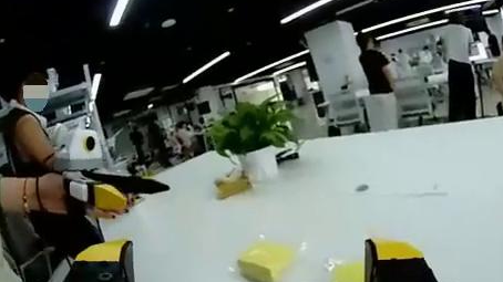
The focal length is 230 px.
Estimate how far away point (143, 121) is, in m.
5.397
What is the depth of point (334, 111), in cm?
369.2
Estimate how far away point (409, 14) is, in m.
4.273
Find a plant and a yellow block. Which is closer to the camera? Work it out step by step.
Plant: pixel (253, 127), depth ≈ 87.7 cm
Yellow block: pixel (263, 263), depth ≈ 36.7 cm
Depths: 36.7 < 87.7
Closer to the camera: yellow block
